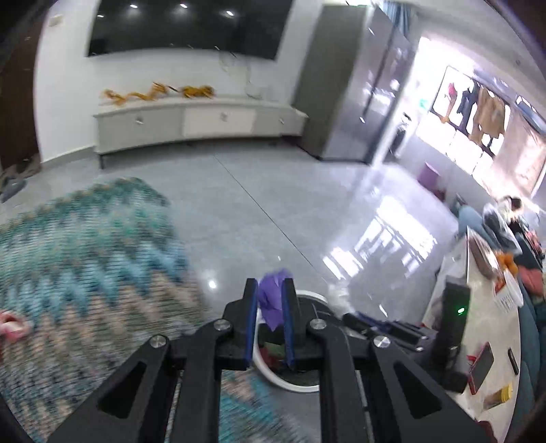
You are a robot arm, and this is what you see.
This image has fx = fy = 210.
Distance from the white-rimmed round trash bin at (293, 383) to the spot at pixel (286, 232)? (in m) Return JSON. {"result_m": 0.77}
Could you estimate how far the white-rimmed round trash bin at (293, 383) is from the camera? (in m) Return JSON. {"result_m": 0.34}
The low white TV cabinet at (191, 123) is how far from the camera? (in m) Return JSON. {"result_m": 1.28}
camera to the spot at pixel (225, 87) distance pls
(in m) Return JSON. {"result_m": 1.45}
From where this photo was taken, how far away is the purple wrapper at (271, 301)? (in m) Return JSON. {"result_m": 0.12}
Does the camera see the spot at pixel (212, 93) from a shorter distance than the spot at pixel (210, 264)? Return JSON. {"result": false}
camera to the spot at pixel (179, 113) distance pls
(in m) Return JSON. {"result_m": 1.17}
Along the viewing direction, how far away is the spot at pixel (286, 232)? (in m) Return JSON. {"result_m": 1.05}
